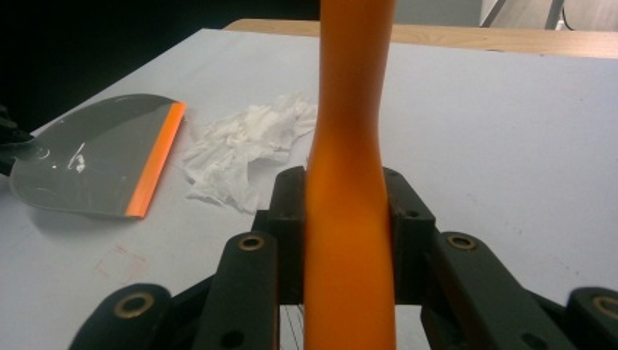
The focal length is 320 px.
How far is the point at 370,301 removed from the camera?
68 millimetres

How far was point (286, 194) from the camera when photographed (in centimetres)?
8.7

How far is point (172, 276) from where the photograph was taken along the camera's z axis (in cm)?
24.6

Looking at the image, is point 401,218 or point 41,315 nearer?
point 401,218

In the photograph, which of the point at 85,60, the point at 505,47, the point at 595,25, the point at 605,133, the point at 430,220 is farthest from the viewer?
the point at 595,25

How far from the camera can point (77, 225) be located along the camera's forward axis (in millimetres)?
312

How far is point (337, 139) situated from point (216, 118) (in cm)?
32.5

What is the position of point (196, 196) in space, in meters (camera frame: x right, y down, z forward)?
(-0.108, 0.021, 0.303)

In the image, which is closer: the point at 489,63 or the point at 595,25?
the point at 489,63

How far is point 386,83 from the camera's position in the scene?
0.36 m

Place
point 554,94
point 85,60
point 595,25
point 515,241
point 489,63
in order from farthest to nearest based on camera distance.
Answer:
point 595,25, point 85,60, point 489,63, point 554,94, point 515,241

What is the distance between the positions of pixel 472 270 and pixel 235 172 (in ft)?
0.87

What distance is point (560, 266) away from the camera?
0.18m

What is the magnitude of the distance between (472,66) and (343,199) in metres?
0.34

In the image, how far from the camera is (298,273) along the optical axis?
0.255 feet

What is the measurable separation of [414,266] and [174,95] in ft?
1.53

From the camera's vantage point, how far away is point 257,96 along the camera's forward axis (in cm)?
40.7

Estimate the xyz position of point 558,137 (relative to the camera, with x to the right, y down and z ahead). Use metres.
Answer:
(0.199, -0.029, 0.250)

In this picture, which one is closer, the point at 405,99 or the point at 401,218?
the point at 401,218

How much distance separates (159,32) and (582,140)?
2.241ft

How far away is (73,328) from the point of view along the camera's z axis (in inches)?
9.16

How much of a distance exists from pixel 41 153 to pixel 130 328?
0.42 m

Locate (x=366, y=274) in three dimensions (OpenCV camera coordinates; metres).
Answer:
(0.013, 0.023, 0.071)
